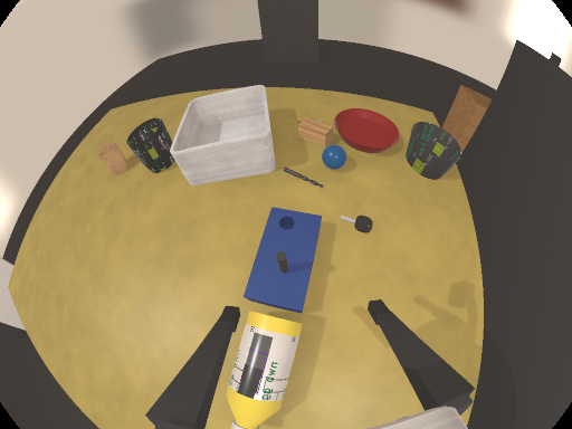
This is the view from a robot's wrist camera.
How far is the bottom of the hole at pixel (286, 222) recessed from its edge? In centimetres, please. 2
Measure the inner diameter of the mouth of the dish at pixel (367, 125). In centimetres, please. 14
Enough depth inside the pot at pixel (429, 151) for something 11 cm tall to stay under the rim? No
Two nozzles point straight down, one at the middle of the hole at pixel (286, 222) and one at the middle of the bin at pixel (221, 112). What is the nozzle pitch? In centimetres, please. 23
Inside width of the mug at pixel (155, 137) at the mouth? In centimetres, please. 8
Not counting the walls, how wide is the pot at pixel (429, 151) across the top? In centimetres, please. 11
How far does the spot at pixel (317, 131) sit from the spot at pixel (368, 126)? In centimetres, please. 13
